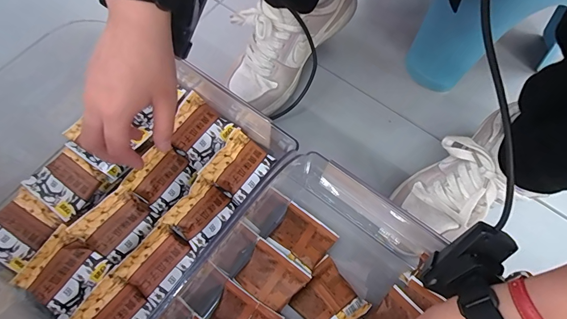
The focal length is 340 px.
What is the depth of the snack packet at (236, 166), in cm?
37.5
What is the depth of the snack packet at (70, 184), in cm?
38.3
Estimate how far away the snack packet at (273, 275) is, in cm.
36.3
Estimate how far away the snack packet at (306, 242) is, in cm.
38.9
